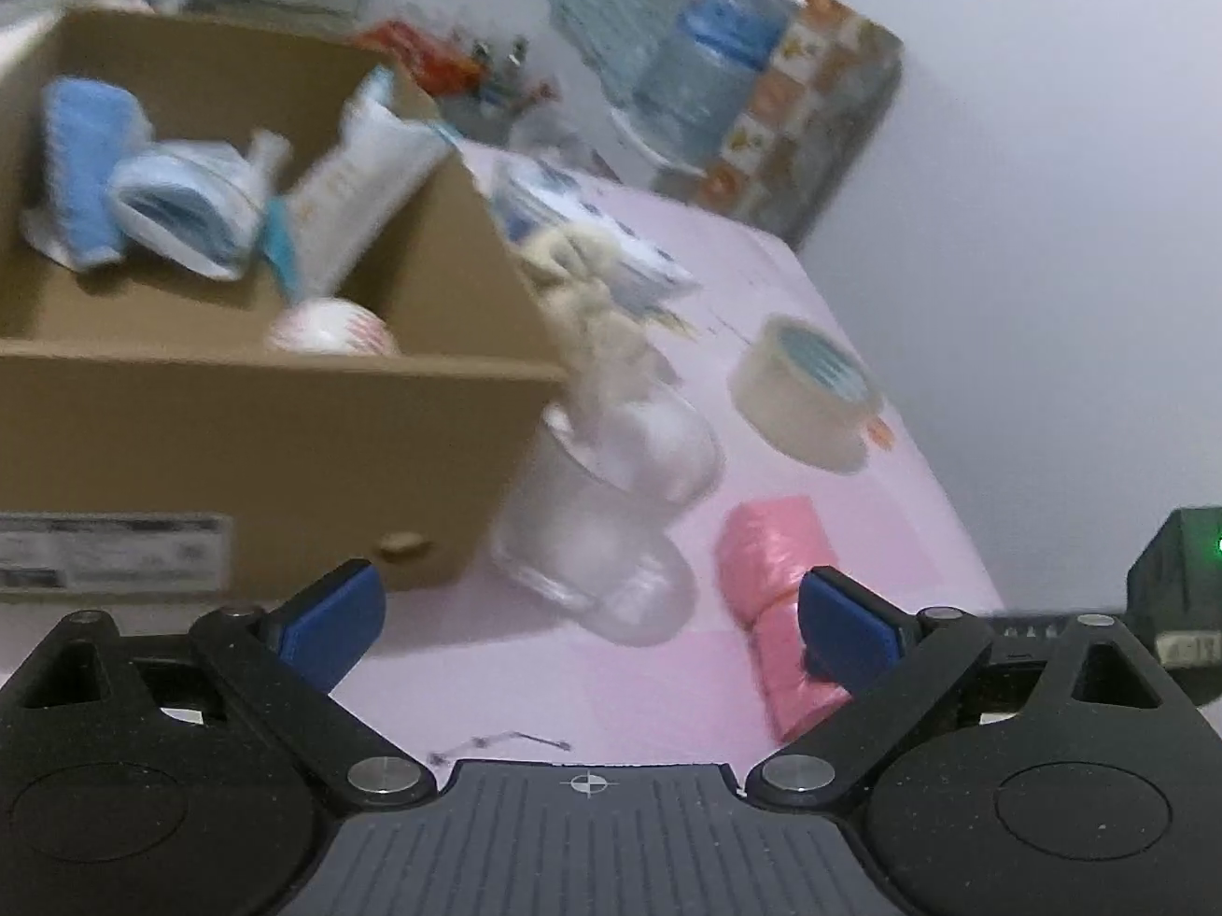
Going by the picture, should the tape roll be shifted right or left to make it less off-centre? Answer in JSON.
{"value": "left"}
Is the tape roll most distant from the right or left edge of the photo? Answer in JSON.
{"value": "left"}
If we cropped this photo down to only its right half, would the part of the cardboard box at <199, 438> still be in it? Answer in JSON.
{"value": "no"}
